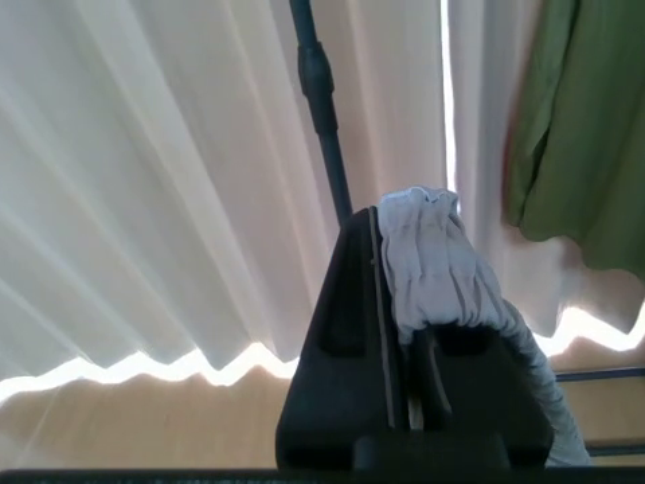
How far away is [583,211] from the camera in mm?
630

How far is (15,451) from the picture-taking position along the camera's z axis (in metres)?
1.14

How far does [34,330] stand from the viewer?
3.581ft

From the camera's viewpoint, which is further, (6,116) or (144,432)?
(144,432)

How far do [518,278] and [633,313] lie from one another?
0.899 feet

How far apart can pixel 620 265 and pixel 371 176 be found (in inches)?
16.20

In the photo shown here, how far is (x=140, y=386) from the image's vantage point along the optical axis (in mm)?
1189

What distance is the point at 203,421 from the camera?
1078 mm

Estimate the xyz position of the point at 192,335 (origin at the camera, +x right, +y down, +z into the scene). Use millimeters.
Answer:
(-299, 215, 1039)

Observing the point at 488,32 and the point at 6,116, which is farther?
the point at 6,116

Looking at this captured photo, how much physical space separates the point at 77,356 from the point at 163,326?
30.1 centimetres

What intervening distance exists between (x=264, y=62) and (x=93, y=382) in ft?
3.40

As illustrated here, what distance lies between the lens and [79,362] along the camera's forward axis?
119.5 cm

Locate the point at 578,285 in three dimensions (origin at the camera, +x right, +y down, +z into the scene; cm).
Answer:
(53.3, 9.1, 88.2)

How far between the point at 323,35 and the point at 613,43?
0.35 metres

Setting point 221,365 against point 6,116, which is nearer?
point 6,116

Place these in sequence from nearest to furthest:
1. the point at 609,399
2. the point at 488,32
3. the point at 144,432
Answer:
the point at 488,32 → the point at 609,399 → the point at 144,432

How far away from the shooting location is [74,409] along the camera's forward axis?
1186mm

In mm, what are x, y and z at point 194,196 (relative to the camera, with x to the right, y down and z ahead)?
(-220, -78, 774)

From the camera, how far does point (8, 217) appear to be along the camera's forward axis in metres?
0.83

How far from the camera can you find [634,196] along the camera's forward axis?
53.9 centimetres

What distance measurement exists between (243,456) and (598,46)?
100.0cm

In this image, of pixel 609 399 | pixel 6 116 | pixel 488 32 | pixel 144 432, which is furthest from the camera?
pixel 144 432
